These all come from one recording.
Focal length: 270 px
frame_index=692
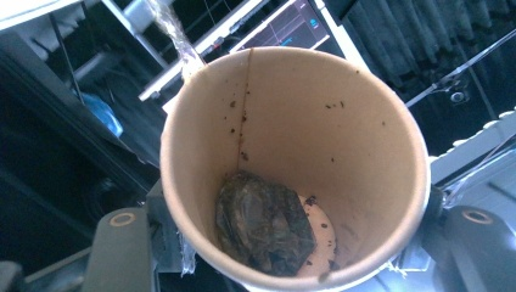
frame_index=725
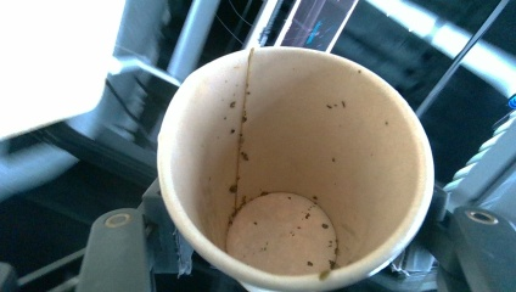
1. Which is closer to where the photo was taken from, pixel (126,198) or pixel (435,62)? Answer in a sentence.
Between pixel (126,198) and pixel (435,62), the one more in the foreground is pixel (126,198).
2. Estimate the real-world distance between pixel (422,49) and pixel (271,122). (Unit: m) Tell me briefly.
The straight-line distance between pixel (422,49) and pixel (271,122) is 2.3 metres.
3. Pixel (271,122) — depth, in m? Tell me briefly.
The z-distance from the camera to pixel (271,122) is 0.1 metres.
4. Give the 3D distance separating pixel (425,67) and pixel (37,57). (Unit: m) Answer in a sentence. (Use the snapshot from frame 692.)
The vector from pixel (425,67) to pixel (37,57) has a length of 2.8 metres.
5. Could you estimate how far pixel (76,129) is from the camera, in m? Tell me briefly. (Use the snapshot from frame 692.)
The camera sees pixel (76,129) at a depth of 1.1 metres.
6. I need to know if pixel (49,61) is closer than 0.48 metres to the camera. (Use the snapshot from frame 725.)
Yes
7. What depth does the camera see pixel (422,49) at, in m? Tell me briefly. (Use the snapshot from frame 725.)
The camera sees pixel (422,49) at a depth of 1.9 metres.
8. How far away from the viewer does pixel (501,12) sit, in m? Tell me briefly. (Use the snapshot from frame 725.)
The picture puts pixel (501,12) at a depth of 1.8 metres.
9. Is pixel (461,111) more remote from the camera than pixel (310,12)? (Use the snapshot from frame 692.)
Yes
